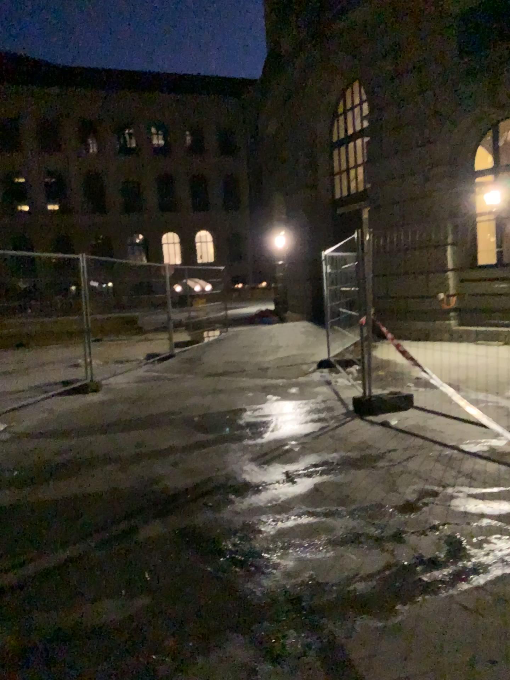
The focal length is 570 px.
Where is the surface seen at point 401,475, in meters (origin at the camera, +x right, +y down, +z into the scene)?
(1.04, 1.01, 4.00)

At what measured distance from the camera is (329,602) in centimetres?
250

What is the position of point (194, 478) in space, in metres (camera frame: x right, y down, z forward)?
(-0.44, 1.07, 4.18)

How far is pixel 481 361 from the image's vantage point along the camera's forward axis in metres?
4.79

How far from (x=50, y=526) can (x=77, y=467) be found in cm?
106

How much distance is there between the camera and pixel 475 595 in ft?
8.23

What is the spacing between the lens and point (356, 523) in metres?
3.29

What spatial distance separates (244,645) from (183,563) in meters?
0.74

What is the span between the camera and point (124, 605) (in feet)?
8.31

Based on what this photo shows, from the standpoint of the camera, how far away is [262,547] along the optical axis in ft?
10.0

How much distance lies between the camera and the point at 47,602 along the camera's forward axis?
2.57 metres

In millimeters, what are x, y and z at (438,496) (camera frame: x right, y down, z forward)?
(1175, 1046, 3605)

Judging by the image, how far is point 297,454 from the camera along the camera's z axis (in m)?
4.60

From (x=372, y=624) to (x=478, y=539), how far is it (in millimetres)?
997

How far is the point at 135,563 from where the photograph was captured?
2.93 metres
